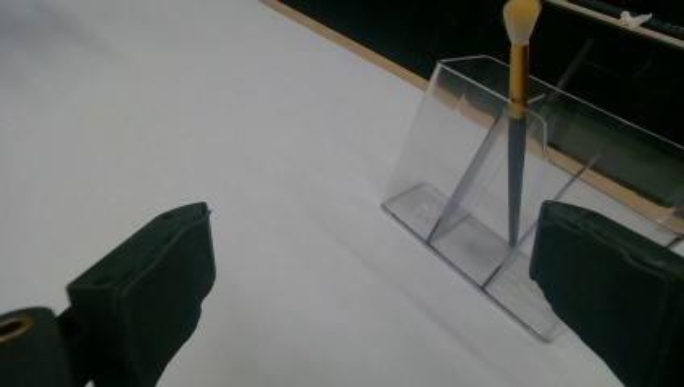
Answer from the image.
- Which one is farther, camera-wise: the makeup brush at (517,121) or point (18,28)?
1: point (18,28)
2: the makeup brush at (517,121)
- 1
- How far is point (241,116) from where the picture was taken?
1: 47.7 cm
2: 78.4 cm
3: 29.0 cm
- 3
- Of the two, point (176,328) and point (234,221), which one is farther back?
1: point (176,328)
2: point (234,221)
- 2
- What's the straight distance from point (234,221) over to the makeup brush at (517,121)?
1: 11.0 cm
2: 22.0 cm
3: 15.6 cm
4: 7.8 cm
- 3
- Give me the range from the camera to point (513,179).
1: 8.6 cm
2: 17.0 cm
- 2
